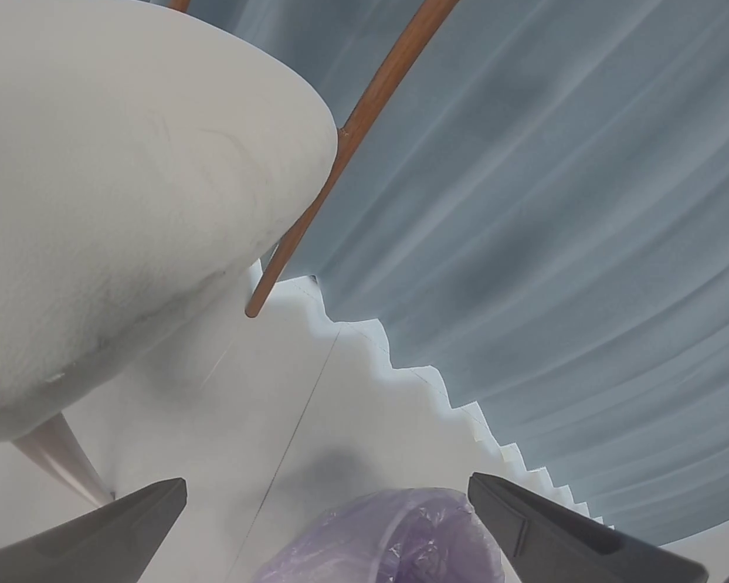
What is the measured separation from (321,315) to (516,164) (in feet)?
1.65

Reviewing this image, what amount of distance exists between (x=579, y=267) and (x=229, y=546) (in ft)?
2.59

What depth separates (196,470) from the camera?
36.1 cm

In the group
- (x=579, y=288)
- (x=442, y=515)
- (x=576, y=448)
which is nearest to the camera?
(x=442, y=515)

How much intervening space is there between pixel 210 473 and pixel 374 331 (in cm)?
50.4

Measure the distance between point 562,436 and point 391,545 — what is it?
0.77 meters

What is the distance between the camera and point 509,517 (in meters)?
0.06

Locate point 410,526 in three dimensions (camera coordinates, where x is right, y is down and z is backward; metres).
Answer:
(0.061, 0.263, -0.285)

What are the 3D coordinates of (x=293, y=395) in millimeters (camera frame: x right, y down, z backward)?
(-133, 196, -545)

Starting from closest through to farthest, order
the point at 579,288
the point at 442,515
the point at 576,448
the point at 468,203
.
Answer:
1. the point at 442,515
2. the point at 468,203
3. the point at 579,288
4. the point at 576,448

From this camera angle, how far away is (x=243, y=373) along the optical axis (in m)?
0.51

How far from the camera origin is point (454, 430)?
772 mm

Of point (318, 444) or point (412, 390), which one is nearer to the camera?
point (318, 444)

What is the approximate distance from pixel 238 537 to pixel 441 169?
653 mm

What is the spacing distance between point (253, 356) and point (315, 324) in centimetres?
18.4

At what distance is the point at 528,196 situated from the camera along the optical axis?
0.52 metres

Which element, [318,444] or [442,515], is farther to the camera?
[318,444]

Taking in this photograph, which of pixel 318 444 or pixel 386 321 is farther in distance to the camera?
pixel 386 321

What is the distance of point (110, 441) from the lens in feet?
1.00

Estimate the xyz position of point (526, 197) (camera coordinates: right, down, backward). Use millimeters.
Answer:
(295, -174, -523)

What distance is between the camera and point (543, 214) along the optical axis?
0.51 m

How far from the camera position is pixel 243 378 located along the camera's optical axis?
1.650 feet

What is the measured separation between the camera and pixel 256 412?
18.91 inches
